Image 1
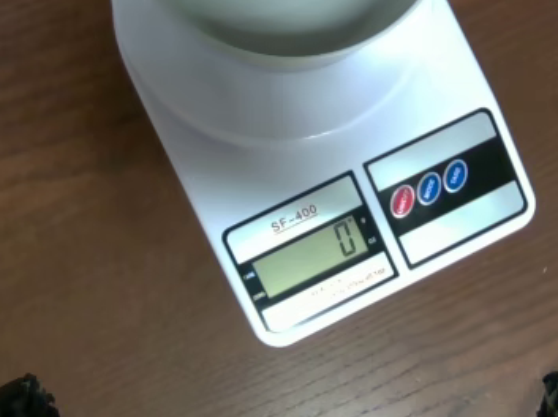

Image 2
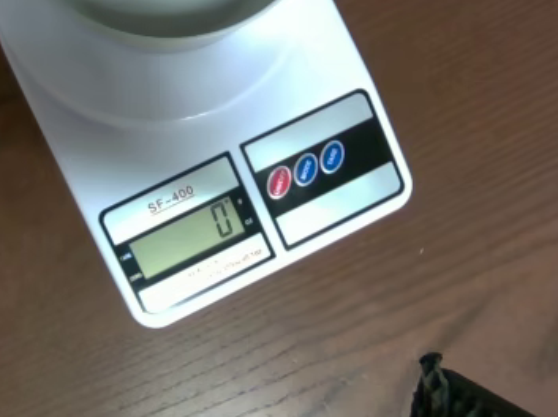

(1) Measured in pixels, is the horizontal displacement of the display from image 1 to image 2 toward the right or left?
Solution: left
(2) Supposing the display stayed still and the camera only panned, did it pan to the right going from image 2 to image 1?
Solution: no
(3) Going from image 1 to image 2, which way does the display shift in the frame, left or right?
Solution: left
